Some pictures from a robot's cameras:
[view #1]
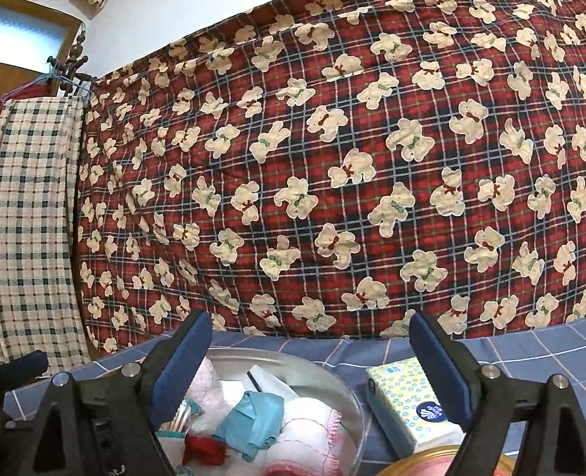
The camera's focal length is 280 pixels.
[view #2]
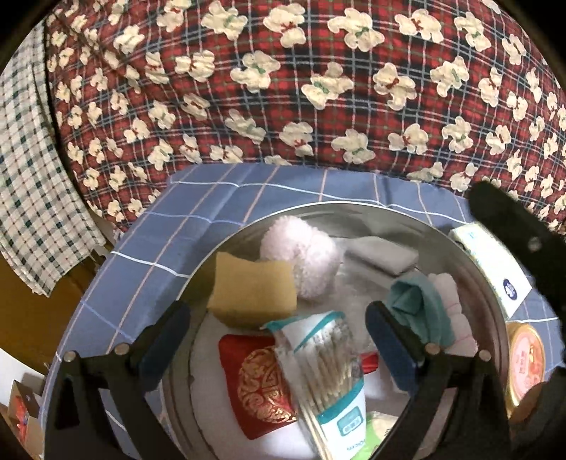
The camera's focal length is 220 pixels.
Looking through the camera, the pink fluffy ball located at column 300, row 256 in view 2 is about 152 mm away.
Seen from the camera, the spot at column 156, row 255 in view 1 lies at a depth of 639 mm.
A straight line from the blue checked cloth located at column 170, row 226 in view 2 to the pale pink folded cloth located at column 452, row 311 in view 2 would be 345 mm long.
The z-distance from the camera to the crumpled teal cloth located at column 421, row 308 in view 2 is 126 mm.
